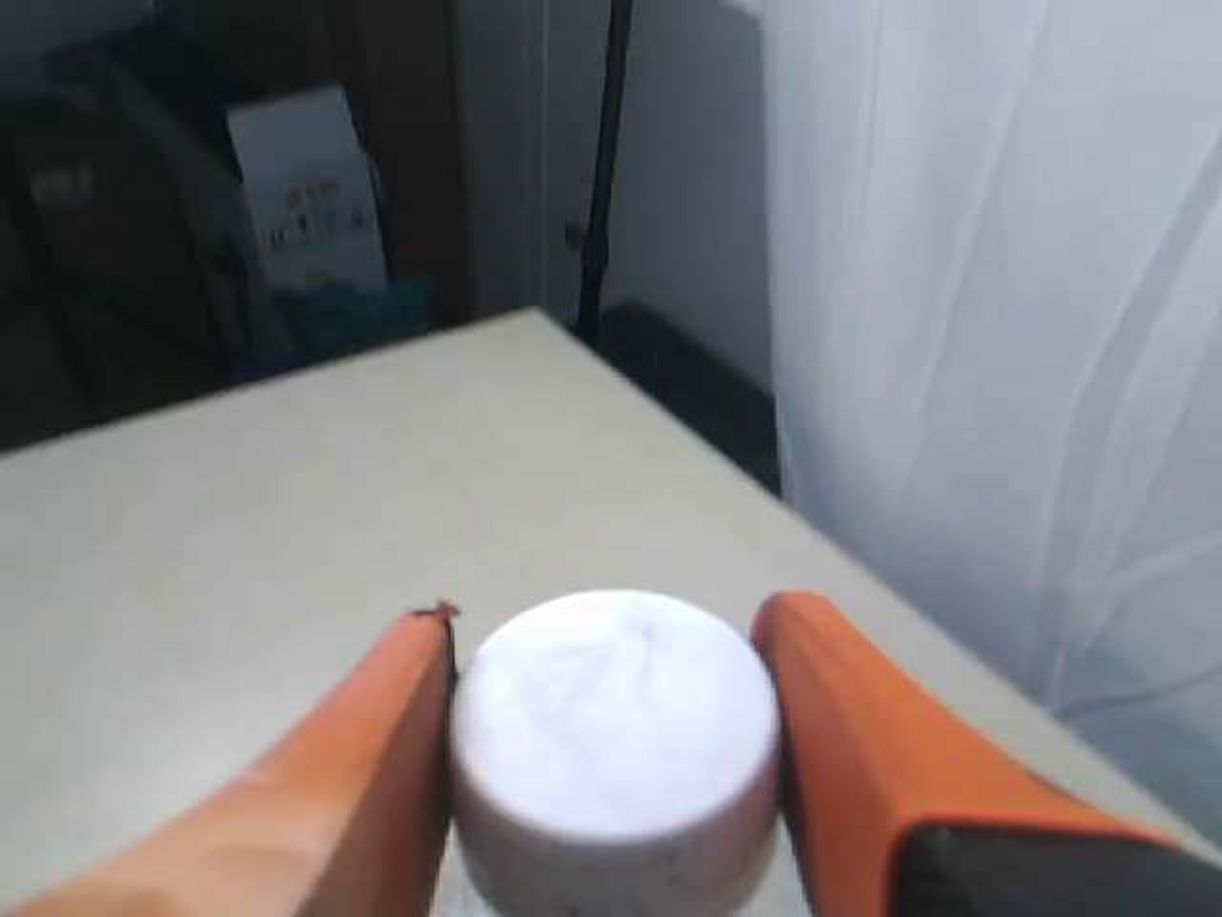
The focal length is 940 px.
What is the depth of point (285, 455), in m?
0.752
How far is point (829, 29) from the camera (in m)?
0.654
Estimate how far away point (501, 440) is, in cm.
78.7
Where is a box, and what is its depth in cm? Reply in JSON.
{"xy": [306, 191], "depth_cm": 150.5}
